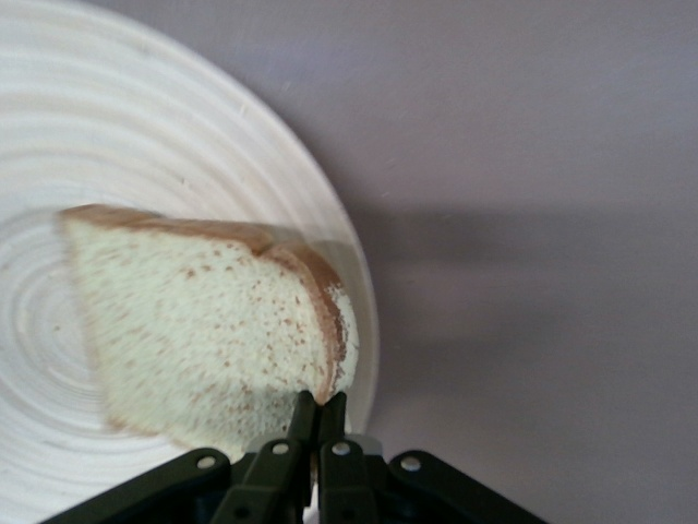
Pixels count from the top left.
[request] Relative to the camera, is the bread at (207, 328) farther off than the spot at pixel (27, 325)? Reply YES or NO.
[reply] NO.
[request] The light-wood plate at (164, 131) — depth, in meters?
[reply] 0.179
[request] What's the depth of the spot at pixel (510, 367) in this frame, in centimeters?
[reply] 24.4
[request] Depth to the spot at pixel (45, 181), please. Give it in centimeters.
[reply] 19.3
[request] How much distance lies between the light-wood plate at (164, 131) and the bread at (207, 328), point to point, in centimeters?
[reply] 8.6
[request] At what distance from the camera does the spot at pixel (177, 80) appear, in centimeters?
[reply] 16.7
